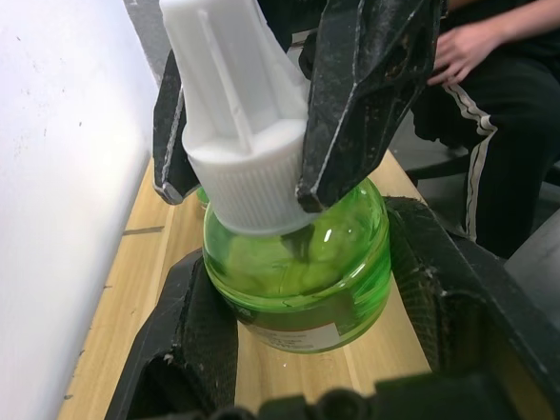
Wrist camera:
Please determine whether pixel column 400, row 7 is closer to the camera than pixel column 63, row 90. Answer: Yes.
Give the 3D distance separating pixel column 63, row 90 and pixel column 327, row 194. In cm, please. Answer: 39.1
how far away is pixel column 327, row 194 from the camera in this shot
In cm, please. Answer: 6.2
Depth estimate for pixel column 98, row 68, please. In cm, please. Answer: 44.0
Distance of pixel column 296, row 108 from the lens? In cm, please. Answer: 6.2
